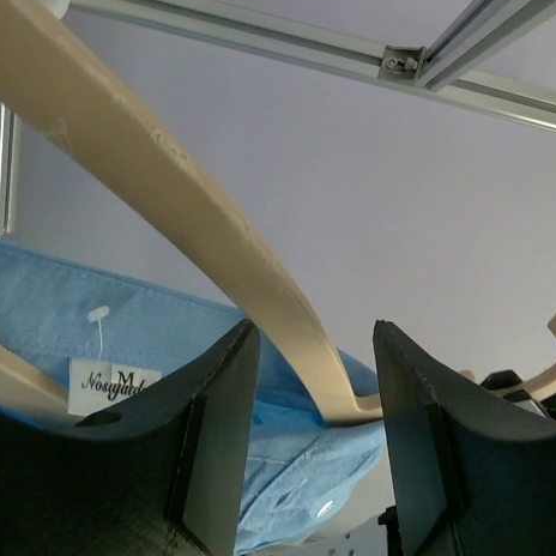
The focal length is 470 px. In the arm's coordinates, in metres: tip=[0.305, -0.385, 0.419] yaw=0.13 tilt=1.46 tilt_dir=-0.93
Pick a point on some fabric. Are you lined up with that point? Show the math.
Fabric: at (29, 298)
Going straight down, the gripper lands at: (65, 279)
Error right in the image ≈ -0.007 m
Error up in the image ≈ 0.004 m
Image right, in the arm's axes = (cos(yaw), sin(yaw)) = (cos(0.13), sin(0.13)) = (0.992, 0.130)
Image up, in the arm's axes = (-sin(yaw), cos(yaw)) = (-0.130, 0.992)
Move = error right · image right + error up · image up = -0.007 · (0.992, 0.130) + 0.004 · (-0.130, 0.992) = (-0.007, 0.003) m
Goal = tip + move = (0.305, -0.385) + (-0.007, 0.003) = (0.298, -0.382) m
Distance to move = √((-0.007)² + 0.003²) = 0.008 m
Lined up (within 0.02 m)? 0.008 < 0.02, so yes
